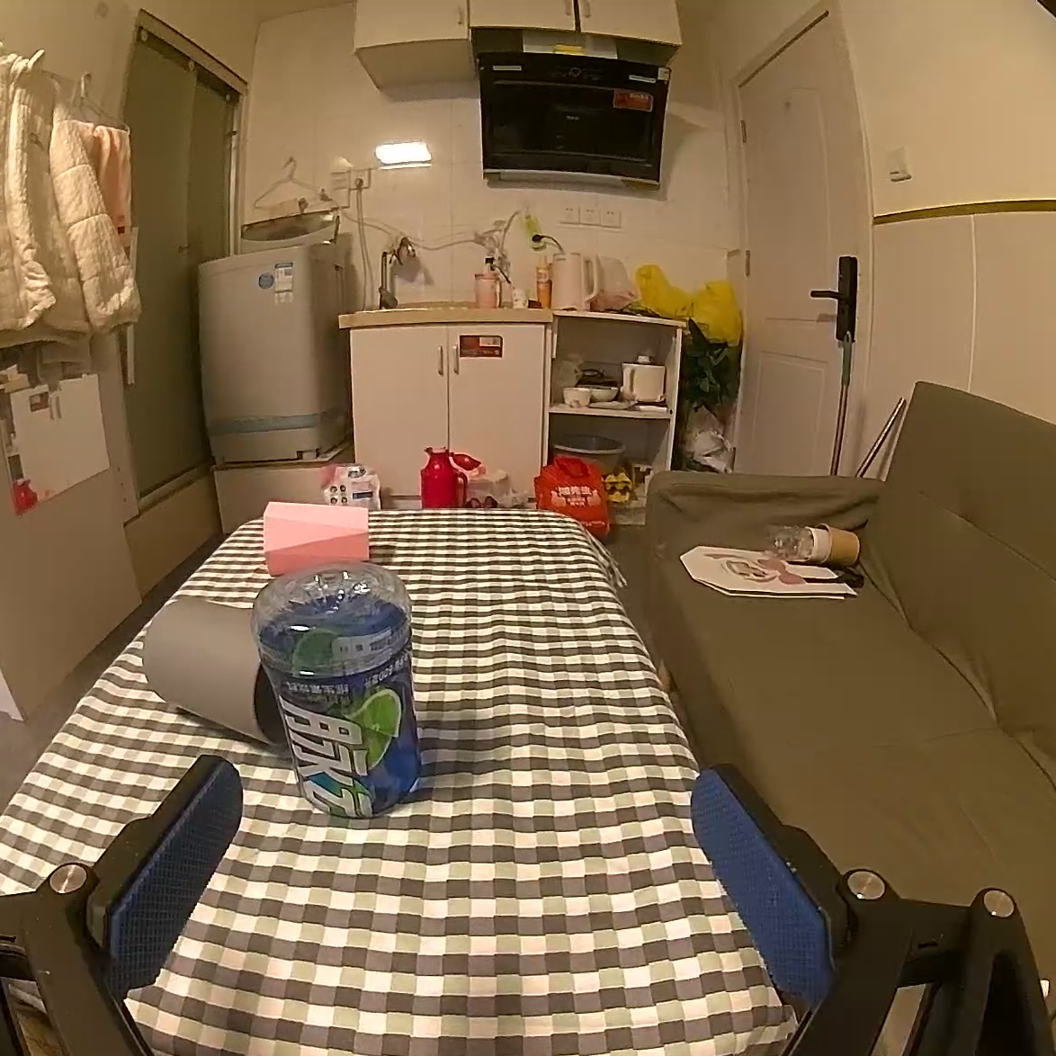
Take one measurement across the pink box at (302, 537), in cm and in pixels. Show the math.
True size ≈ 9.3 cm
Edges: (264, 539), (367, 536)
Size in the image = √((367 − 264)² + (539 − 536)²) = 103 px
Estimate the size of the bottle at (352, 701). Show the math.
True size ≈ 11.9 cm
Edges: (319, 568), (380, 813)
Size in the image = √((380 − 319)² + (813 − 568)²) = 252 px
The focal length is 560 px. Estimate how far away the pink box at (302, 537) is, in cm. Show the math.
Depth = focal length × true size ÷ size in the image = 560 × 9.3 ÷ 103 = 50.6 cm
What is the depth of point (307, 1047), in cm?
14.6
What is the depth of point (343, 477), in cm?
187.1
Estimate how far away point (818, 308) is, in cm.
125.6
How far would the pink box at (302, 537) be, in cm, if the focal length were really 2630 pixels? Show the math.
Depth = focal length × true size ÷ size in the image = 2630 × 9.3 ÷ 103 = 237.5 cm
